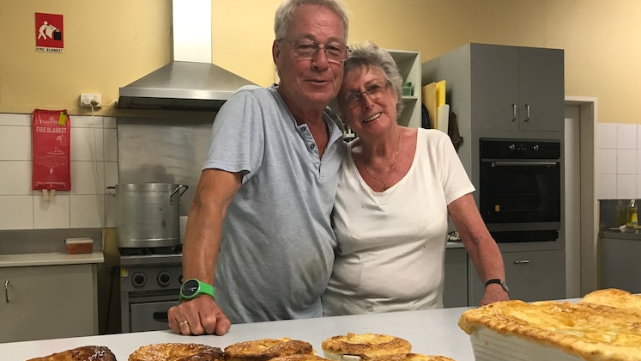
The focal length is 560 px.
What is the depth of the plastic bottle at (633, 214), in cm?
435.2
